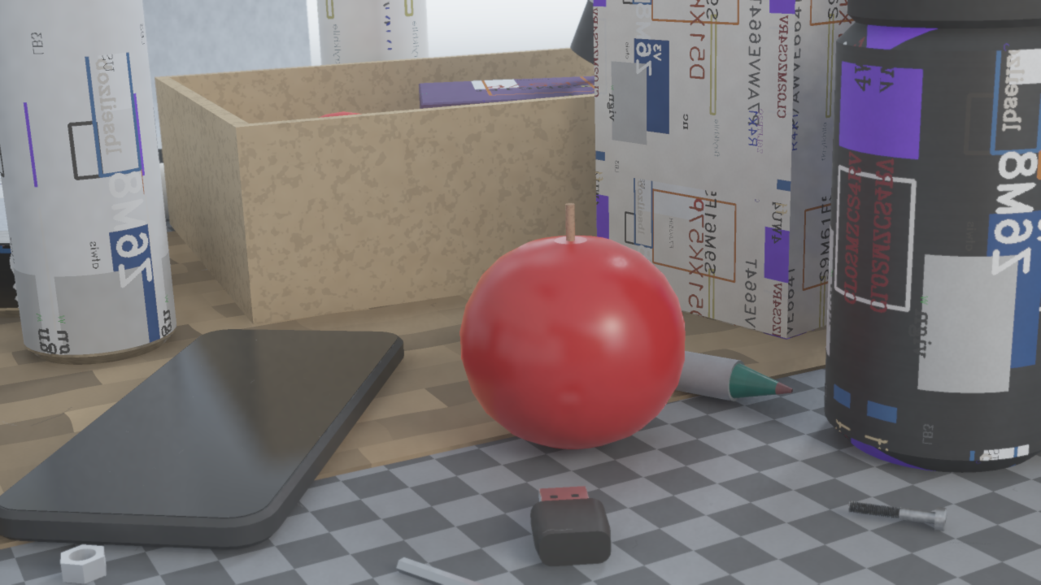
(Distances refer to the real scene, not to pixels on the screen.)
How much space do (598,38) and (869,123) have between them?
18.5 cm

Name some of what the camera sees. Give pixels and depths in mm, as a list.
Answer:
- bolt [903,513]: 321 mm
- phone [206,443]: 363 mm

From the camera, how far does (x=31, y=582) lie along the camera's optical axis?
30.8 centimetres

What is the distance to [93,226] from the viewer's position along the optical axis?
1.456 ft

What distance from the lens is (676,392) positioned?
16.28 inches

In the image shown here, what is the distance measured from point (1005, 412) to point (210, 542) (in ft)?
0.667

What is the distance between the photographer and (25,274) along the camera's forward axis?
452 millimetres

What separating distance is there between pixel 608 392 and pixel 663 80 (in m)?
0.174

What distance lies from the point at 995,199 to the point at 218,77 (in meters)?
0.440

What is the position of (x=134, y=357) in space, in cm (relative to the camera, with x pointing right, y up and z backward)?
(-13.6, -2.3, -46.5)

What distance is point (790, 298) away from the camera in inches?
18.02

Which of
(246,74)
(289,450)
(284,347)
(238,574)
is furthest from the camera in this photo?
(246,74)

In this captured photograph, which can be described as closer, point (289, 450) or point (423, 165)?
point (289, 450)

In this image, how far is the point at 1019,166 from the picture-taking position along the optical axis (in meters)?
0.324

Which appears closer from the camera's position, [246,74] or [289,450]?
[289,450]

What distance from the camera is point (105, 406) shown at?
417mm

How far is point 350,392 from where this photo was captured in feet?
1.307

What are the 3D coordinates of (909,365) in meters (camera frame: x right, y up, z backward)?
(0.101, -0.019, -0.342)
